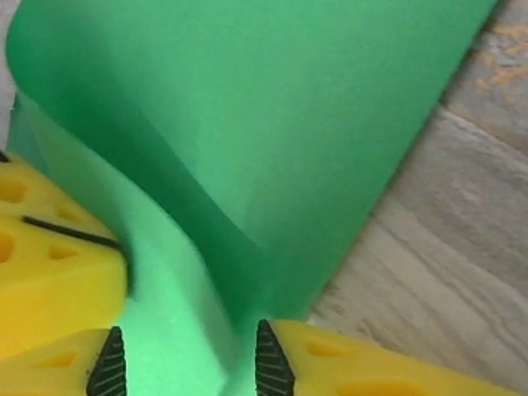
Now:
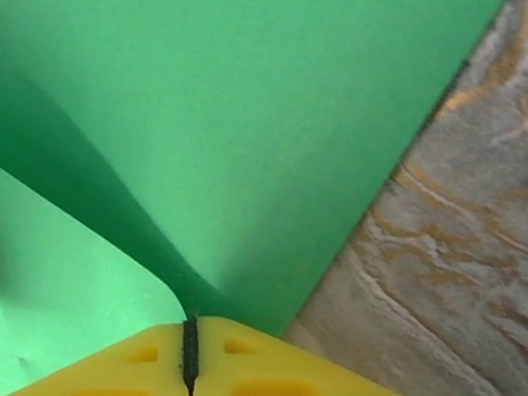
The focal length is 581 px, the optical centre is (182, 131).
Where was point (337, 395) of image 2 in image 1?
on the gripper
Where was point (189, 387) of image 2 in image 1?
on the gripper
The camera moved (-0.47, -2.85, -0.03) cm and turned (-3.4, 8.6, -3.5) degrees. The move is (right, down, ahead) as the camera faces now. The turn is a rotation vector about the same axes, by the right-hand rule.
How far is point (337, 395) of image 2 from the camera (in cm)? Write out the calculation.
Same point in image 1: it moves with the camera, so can't triangulate
Depth ≈ 6.7 cm
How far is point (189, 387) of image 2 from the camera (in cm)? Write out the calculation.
Same point in image 1: it moves with the camera, so can't triangulate
Depth ≈ 7.0 cm
